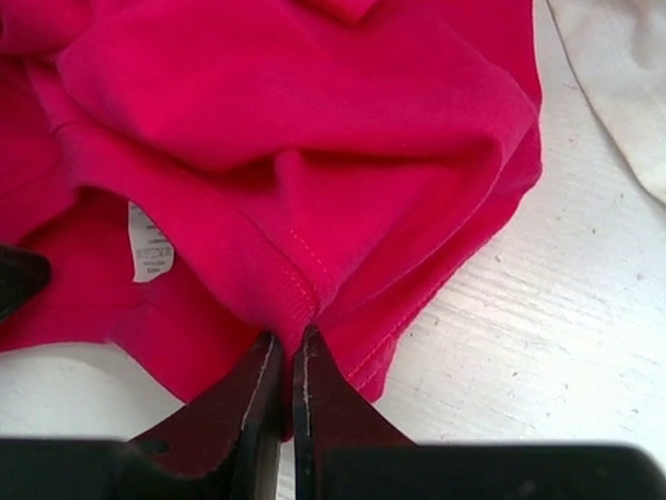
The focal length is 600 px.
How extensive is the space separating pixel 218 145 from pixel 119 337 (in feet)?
0.276

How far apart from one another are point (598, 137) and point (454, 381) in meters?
0.110

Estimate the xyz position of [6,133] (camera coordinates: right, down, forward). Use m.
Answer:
(-0.133, -0.047, 0.240)

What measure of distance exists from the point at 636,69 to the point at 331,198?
0.459 feet

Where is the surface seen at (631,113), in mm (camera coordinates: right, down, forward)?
(114, -52, 233)

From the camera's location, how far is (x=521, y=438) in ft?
0.723

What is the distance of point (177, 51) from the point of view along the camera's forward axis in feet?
0.621

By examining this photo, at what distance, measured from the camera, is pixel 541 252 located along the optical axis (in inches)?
9.08

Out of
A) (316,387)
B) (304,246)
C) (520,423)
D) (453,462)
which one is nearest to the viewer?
(453,462)

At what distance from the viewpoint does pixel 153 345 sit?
0.670ft

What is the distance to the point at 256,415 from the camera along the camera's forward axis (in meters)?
0.090

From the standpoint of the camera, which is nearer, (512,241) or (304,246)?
(304,246)

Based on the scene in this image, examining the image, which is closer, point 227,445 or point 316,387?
point 227,445

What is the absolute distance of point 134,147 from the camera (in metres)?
0.192

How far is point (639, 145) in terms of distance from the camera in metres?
0.231

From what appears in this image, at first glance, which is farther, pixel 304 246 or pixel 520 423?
pixel 520 423

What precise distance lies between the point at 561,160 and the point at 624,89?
3.6 cm

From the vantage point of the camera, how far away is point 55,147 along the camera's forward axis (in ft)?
0.769

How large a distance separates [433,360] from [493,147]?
0.086 metres

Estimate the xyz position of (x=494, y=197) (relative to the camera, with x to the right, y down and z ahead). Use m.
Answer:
(0.058, -0.019, 0.216)

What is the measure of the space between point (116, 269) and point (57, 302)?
0.027 m

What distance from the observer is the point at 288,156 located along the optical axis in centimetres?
18.1

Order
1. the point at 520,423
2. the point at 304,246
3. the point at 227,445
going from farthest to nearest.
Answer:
the point at 520,423, the point at 304,246, the point at 227,445
